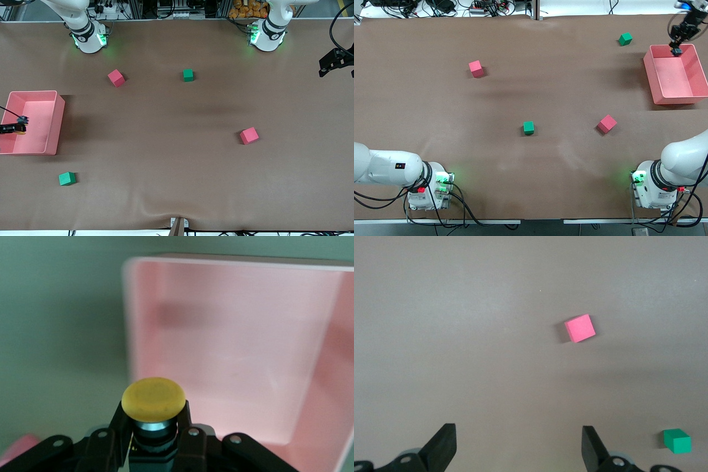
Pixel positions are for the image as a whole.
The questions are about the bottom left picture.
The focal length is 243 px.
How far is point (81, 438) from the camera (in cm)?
48.2
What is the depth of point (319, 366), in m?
0.330
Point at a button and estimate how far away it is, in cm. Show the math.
Pixel: (154, 406)
Endpoints: (122, 400), (185, 400)
Span in the image = 185 - 122 = 63 px
Real span ≈ 3.8 cm
Distance = focal length × real span / span in the image = 243 × 3.8 / 63 = 14.7 cm
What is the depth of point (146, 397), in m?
0.147
